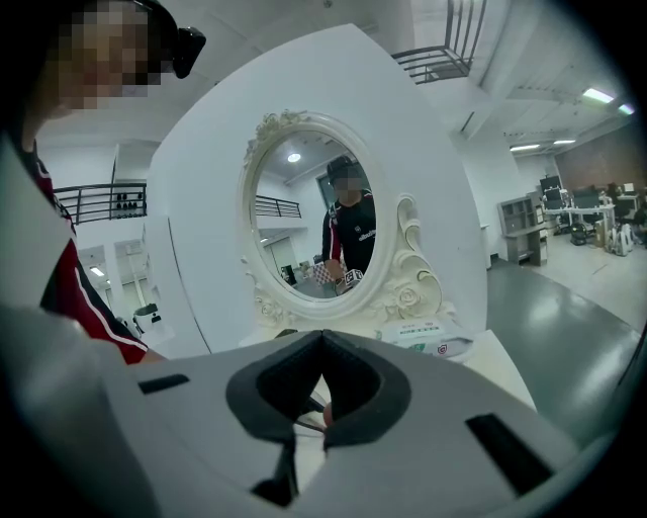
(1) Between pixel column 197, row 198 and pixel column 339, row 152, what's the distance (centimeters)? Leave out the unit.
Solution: 87.5
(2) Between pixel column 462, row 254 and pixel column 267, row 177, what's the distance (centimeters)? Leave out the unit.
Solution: 66.9
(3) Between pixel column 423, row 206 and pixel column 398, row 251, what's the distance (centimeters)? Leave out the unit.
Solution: 12.9
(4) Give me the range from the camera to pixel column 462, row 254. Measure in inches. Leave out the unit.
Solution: 12.1
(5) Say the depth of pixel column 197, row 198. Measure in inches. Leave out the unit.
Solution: 28.8
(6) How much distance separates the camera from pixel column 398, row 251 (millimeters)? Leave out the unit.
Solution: 339
